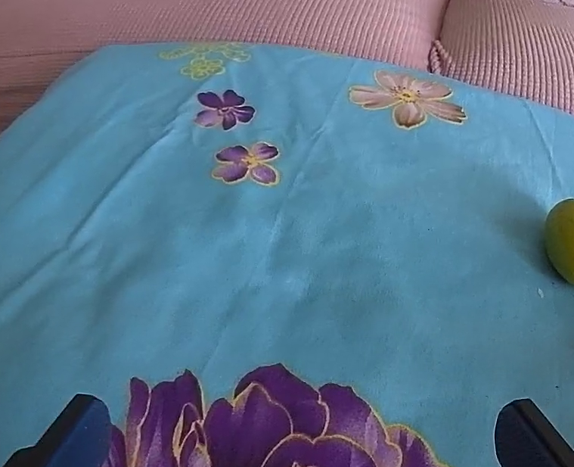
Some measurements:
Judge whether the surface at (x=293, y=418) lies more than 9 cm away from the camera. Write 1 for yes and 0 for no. 1
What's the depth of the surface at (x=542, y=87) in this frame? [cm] 39
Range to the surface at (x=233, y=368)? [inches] 7
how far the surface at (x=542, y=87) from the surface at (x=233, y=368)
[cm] 40
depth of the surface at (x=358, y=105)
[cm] 32
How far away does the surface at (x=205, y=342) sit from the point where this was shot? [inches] 8
